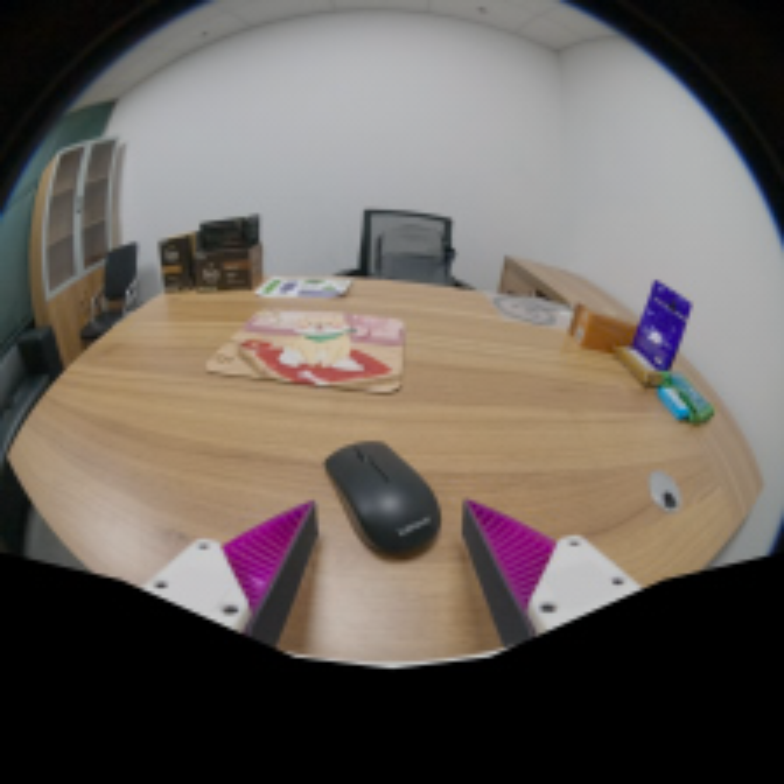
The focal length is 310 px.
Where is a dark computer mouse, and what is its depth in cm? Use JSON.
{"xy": [393, 509], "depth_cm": 19.7}
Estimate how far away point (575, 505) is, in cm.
23.4
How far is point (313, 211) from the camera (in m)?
1.523
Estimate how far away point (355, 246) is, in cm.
165.3
